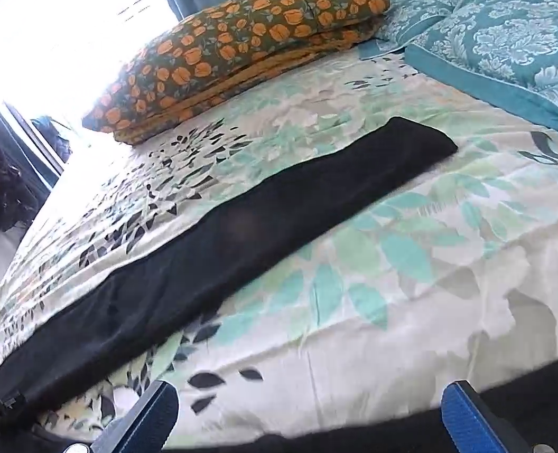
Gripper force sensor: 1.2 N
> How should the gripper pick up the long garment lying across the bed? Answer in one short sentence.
Pinch the fabric at an edge and lift slowly, taking care not to grab the sheet underneath.
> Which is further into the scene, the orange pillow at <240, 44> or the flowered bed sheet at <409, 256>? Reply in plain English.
That's the orange pillow.
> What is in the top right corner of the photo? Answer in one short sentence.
There are teal pillows with a pale floral pattern.
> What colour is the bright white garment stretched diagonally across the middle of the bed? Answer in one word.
Black
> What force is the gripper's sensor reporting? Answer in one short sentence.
The gripper's force sensor reads 1.2 N.
